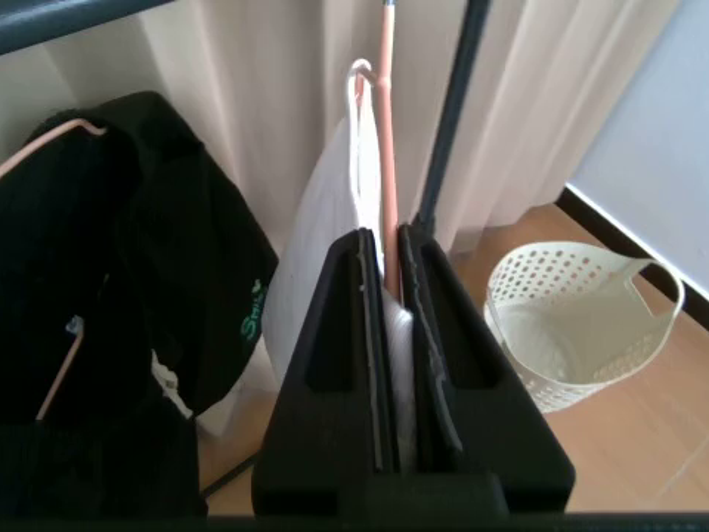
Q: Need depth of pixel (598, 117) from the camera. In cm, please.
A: 133.3 cm
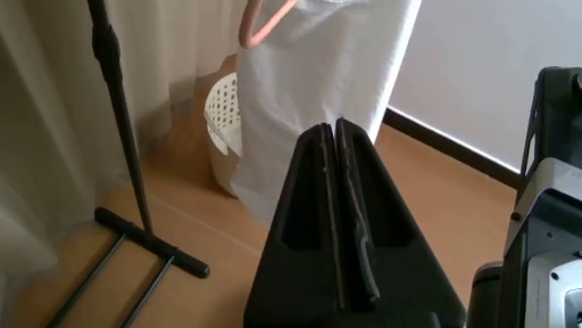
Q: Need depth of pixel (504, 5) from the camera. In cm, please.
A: 115.6 cm
